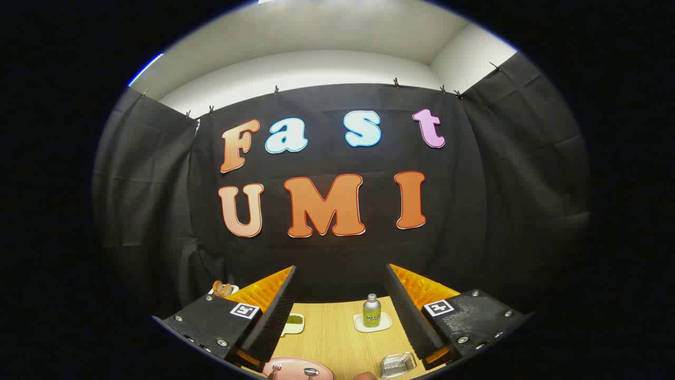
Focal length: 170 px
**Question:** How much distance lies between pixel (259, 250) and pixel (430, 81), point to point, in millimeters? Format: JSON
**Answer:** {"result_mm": 1742}

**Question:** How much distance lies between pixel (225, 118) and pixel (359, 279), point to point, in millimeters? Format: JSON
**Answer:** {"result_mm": 1359}

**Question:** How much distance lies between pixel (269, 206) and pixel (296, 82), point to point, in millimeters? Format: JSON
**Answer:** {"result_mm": 919}

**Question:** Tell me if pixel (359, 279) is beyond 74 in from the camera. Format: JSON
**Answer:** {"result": false}

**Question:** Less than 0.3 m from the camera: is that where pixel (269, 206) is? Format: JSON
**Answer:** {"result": false}

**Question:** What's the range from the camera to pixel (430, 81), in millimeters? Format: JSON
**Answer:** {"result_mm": 891}

